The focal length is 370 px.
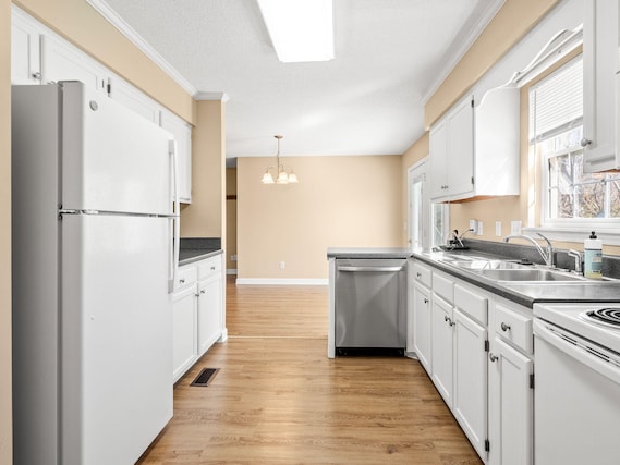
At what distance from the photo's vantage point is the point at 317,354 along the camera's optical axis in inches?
123

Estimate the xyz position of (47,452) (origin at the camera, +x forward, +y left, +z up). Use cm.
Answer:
(131, 93, -78)

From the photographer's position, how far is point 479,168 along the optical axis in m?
2.49

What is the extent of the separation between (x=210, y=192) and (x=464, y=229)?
8.30ft

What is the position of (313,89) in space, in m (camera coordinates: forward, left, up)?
(3.62, -0.03, 1.41)

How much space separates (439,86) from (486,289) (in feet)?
8.12

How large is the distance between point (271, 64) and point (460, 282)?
232 cm

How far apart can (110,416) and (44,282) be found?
588mm

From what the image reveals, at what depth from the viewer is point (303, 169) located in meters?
6.98

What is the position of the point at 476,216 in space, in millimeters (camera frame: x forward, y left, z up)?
(3213, -1472, 144)

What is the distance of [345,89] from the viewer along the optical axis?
3.61 m

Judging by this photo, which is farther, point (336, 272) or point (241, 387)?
point (336, 272)

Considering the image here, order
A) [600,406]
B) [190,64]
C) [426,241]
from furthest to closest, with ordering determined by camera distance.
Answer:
[426,241] → [190,64] → [600,406]

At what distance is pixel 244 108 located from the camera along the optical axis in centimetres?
419

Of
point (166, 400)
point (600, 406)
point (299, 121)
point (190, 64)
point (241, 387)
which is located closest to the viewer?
point (600, 406)

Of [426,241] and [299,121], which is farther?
[426,241]

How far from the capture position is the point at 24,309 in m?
1.31

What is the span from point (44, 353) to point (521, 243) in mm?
2658

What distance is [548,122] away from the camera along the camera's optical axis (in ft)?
7.10

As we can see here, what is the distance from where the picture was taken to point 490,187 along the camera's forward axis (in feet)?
8.16

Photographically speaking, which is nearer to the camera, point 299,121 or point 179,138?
point 179,138

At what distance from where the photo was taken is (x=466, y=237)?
3.37 meters

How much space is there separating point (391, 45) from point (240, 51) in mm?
1152
